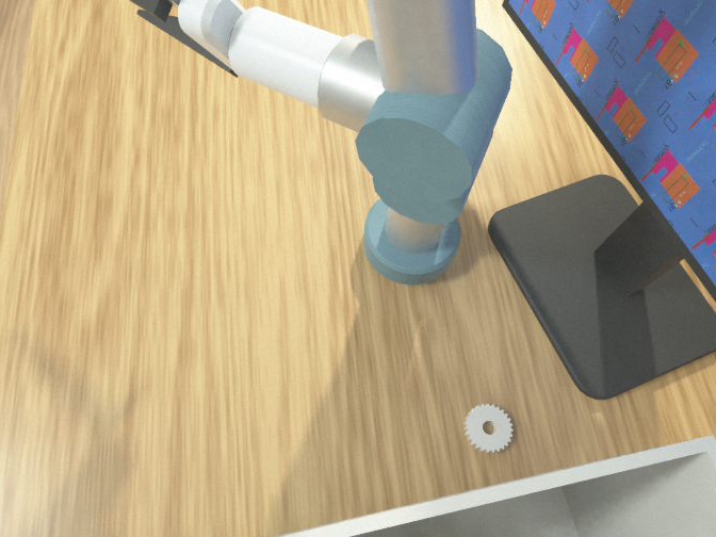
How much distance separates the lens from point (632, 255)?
1.784 feet

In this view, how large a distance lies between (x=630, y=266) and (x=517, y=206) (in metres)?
0.130

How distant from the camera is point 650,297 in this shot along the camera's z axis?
580 mm

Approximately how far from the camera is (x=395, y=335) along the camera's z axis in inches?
22.05

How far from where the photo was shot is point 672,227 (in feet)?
1.543

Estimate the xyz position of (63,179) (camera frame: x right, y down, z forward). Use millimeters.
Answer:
(-327, -99, 615)

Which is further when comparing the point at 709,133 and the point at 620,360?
the point at 620,360

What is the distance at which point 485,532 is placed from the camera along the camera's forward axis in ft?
1.601

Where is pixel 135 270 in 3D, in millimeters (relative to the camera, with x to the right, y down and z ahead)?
(-230, 2, 575)

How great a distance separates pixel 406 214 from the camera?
0.474 metres

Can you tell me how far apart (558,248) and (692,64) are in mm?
233

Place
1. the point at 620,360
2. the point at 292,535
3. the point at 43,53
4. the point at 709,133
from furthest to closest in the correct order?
1. the point at 43,53
2. the point at 620,360
3. the point at 709,133
4. the point at 292,535

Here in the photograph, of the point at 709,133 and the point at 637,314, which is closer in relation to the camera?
the point at 709,133

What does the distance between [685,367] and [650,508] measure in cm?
23.5

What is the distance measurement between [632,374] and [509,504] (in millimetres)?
174

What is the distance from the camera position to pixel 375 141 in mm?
337

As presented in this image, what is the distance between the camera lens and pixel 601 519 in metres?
0.445
